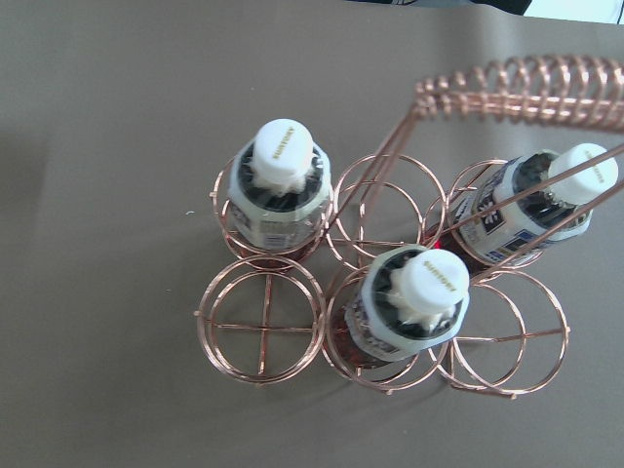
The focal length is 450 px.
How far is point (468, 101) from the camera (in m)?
0.201
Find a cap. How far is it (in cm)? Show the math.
Position in the image: (283, 145)
Endpoints: (279, 185), (286, 119)
Size in pixels = sqrt((286 - 279)^2 + (185 - 119)^2) = 66 px
Real size ≈ 4.0 cm
Distance from the camera = focal length * real size / size in pixels = 450 * 4.0 / 66 = 27.3 cm
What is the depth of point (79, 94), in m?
0.476
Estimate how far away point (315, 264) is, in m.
0.446
